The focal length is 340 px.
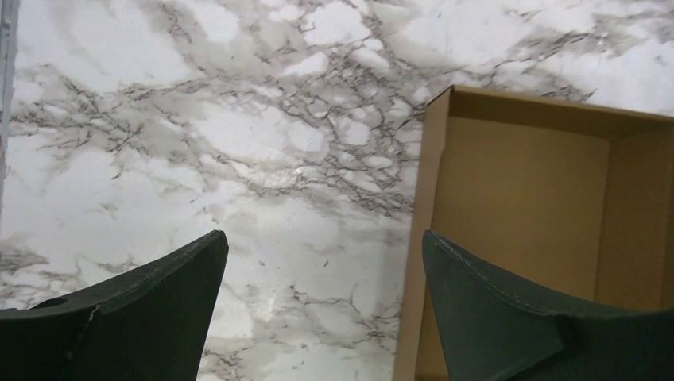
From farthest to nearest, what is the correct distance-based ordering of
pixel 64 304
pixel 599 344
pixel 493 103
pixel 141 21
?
pixel 141 21, pixel 493 103, pixel 64 304, pixel 599 344

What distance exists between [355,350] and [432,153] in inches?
7.20

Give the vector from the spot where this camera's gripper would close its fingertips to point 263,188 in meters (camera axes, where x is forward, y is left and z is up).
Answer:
(0.148, 0.059, 0.024)

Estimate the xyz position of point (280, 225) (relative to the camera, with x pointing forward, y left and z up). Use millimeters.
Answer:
(299, 51, -27)

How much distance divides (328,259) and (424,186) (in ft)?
0.336

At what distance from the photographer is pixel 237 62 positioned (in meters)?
0.296

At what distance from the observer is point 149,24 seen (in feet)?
0.957

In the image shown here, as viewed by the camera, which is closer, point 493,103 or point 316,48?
point 493,103

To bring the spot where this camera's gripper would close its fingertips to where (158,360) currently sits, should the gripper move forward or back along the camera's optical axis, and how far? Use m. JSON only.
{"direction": "back", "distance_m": 0.058}

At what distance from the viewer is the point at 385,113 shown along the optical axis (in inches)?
12.00

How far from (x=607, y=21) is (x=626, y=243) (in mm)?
206

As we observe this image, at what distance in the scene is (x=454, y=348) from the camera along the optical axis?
0.109 metres

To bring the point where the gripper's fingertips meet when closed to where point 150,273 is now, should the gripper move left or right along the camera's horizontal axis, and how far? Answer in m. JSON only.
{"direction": "left", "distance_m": 0.046}

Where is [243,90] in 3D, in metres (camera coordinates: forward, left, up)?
(0.297, 0.084, 0.090)

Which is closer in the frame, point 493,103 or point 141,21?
point 493,103

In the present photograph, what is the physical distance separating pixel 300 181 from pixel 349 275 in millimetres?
93

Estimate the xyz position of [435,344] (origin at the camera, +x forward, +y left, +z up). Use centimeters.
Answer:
(30.7, -8.5, -13.4)

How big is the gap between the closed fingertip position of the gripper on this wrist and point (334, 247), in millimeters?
155

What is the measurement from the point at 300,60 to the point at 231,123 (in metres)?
0.081

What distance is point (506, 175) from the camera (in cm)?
31.0

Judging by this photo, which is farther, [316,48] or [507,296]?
[316,48]

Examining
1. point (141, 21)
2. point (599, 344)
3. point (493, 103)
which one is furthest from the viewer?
point (141, 21)

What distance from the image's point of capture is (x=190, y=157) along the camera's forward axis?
0.294 metres

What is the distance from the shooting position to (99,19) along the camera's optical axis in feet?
0.948

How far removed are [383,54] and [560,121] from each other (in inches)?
6.39

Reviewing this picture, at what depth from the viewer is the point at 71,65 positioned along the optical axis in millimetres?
287

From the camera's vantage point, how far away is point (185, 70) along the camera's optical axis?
0.293 metres
